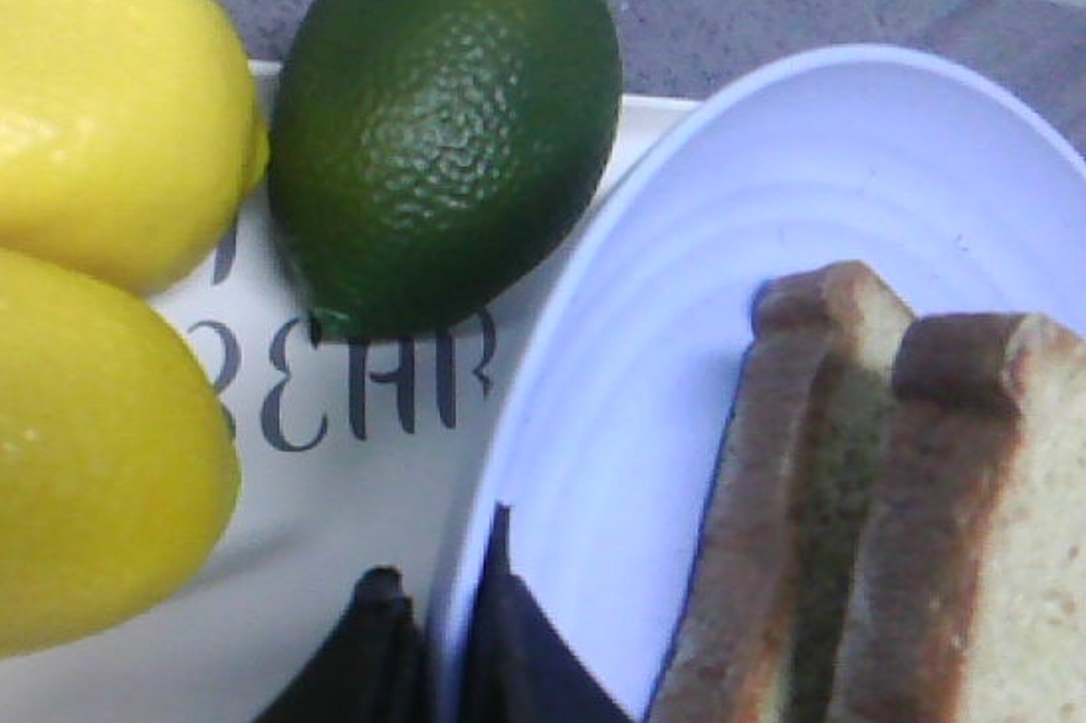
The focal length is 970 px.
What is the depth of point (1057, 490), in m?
0.15
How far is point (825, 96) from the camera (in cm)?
16.0
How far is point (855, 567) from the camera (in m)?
0.16
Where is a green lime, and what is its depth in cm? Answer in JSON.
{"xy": [444, 119], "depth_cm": 16.7}
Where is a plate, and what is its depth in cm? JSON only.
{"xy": [884, 157], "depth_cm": 18.1}
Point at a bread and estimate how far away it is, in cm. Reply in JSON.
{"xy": [744, 684], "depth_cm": 15.2}
